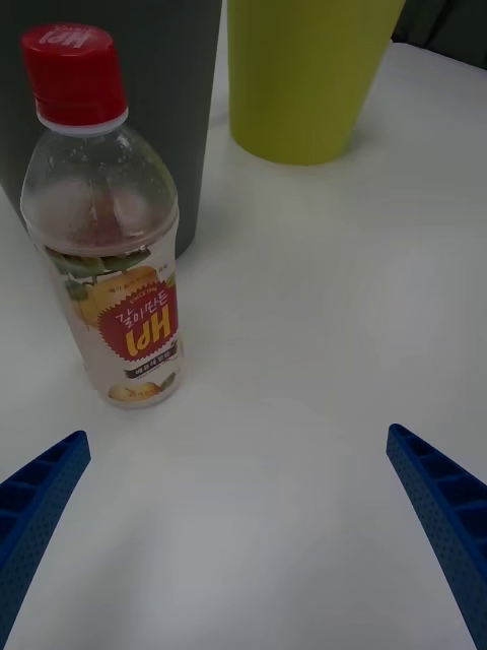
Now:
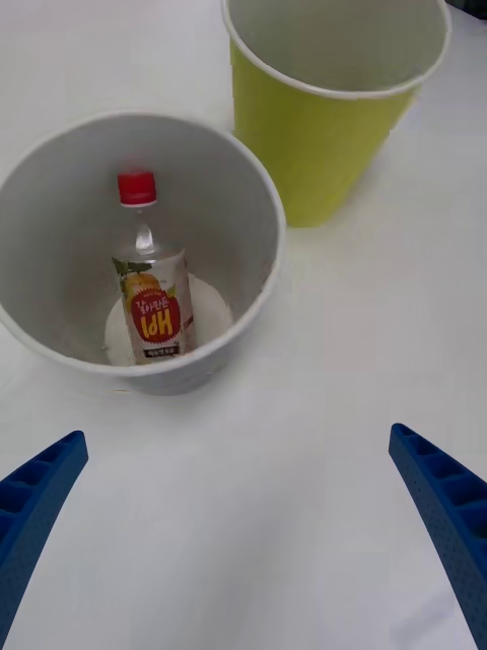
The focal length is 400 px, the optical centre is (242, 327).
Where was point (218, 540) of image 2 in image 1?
[110, 461]
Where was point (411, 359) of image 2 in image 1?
[425, 292]
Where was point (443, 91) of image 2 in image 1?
[458, 99]
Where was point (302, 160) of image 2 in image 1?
[299, 19]
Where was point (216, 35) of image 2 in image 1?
hidden
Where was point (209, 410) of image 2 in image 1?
hidden
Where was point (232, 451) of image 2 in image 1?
hidden
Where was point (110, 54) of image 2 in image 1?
hidden
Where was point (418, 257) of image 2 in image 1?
[433, 205]
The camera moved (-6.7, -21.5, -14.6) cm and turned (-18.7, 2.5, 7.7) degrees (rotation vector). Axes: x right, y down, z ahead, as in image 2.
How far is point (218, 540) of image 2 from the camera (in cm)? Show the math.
In image 1: (110, 461)
Lens distortion: small
Corrected for the turn = (110, 461) rotated by (18.7, -2.5, -7.7) degrees = (109, 344)
Shift in y = 344 - 540 = -196 px
Pixels from centre = 344 - 327 = 17 px
Depth = (focal length × move down - pixels from centre × move ahead) / shift = (400 × (-21.5) - 17 × (-14.6)) / (-196) = (-8600 - (-248.2)) / (-196) = -8351.8 / (-196) = 42.6 cm
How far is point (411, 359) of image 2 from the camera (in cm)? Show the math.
In image 1: (425, 292)
Lens distortion: small
Corrected for the turn = (425, 292) rotated by (18.7, -2.5, -7.7) degrees = (405, 128)
Shift in y = 128 - 359 = -231 px
Pixels from centre = 128 - 327 = -199 px
Depth = (focal length × move down - pixels from centre × move ahead) / shift = (400 × (-21.5) - (-199) × (-14.6)) / (-231) = (-8600 - 2905.4) / (-231) = -11505.4 / (-231) = 49.8 cm
